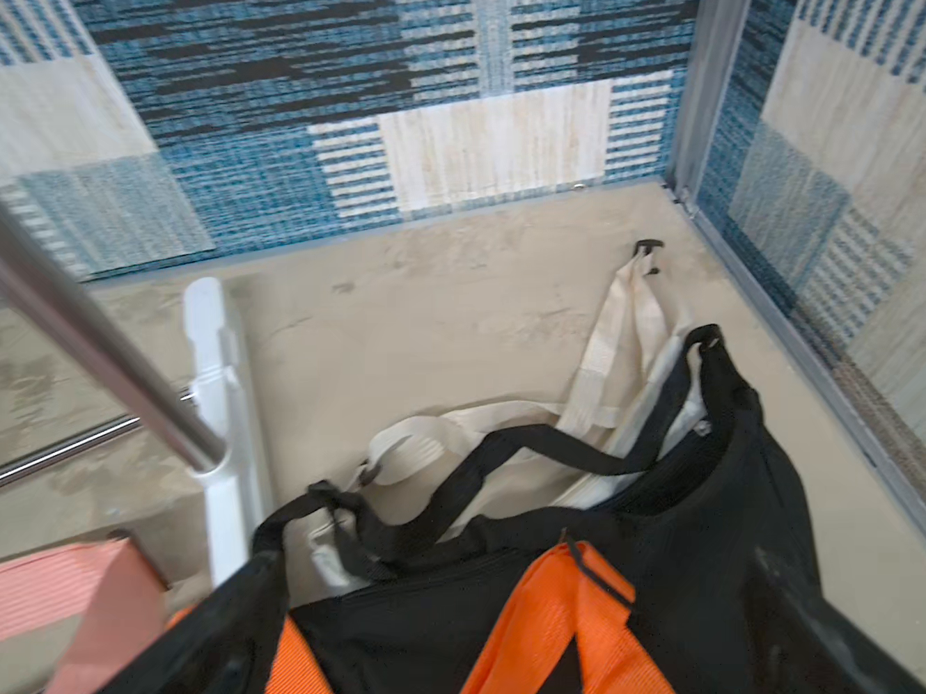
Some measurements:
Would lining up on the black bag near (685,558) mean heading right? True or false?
True

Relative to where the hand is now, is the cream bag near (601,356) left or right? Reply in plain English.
Compared with the jaws, the cream bag near (601,356) is off to the right.

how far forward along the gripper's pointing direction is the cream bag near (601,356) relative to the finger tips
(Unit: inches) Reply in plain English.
The axial distance from the jaws to the cream bag near (601,356) is 11.6 inches.

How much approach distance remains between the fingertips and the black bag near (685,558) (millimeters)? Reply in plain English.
The remaining forward travel before the fingers are even with the black bag near (685,558) is 127 millimeters.

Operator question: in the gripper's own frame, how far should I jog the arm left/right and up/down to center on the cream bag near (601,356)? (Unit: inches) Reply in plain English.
To line the gripper up with the cream bag near (601,356) in its own frame, it should move 2.9 inches right and 4.8 inches down.

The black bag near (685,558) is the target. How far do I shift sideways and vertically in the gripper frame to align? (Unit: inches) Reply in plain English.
The alignment correction needed for the black bag near (685,558) in the tool frame is 3.9 inches right and 6.0 inches down.

